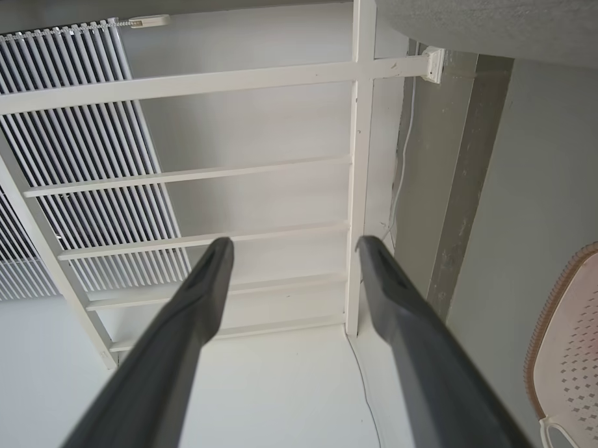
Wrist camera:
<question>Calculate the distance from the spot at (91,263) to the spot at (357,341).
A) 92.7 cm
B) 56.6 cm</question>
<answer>A) 92.7 cm</answer>
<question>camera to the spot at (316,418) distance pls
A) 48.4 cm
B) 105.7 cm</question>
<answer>B) 105.7 cm</answer>
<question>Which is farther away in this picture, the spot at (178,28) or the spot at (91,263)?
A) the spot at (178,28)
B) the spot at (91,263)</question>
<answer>B) the spot at (91,263)</answer>
